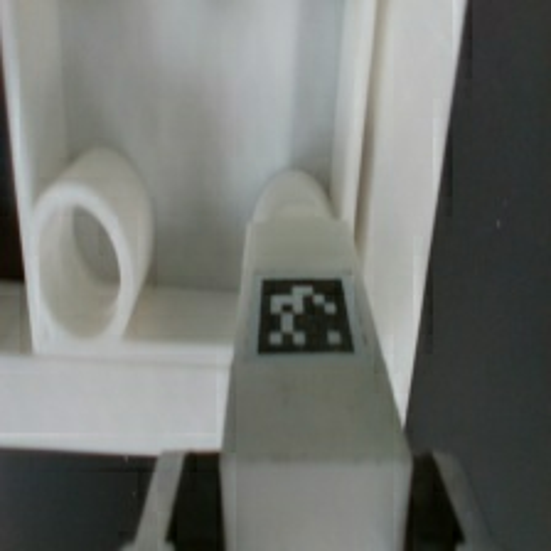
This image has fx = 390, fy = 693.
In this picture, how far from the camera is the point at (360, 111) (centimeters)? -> 11 cm
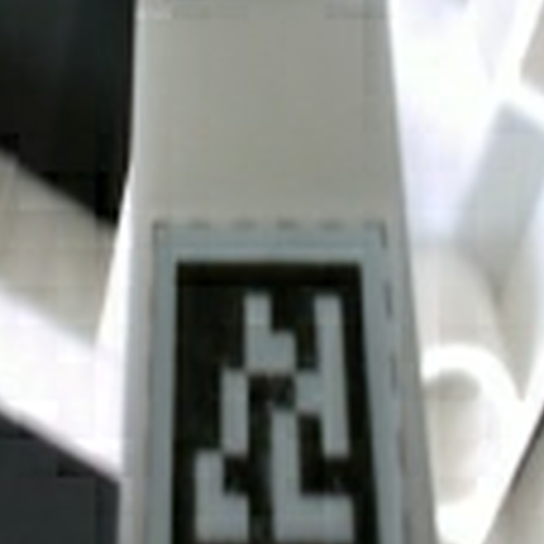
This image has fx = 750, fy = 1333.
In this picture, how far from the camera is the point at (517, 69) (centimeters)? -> 16 cm
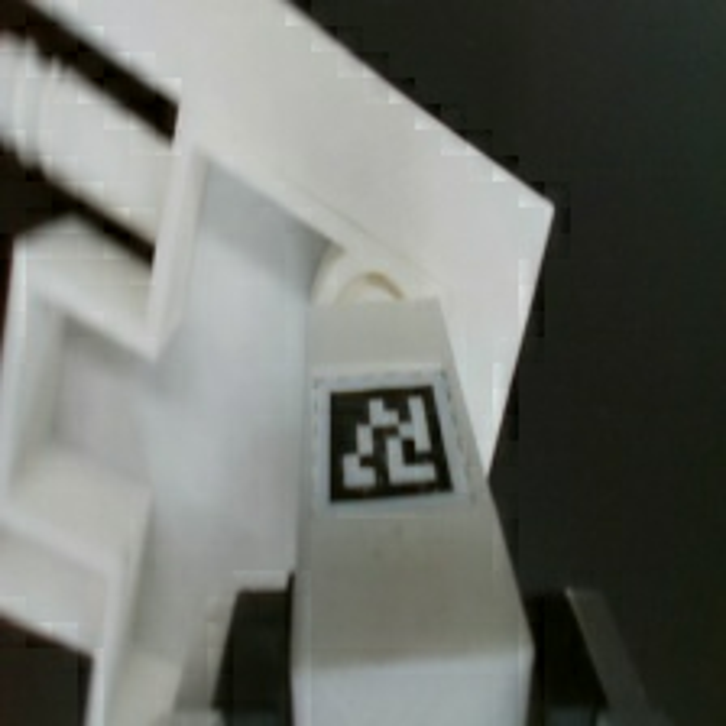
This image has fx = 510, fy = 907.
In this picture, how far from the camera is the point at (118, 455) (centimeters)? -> 16 cm
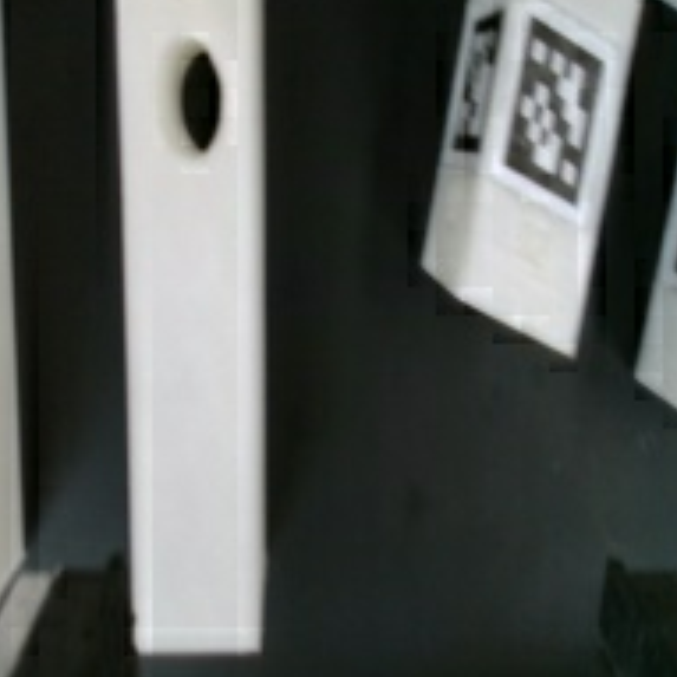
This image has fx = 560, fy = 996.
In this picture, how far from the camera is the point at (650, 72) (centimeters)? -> 16 cm
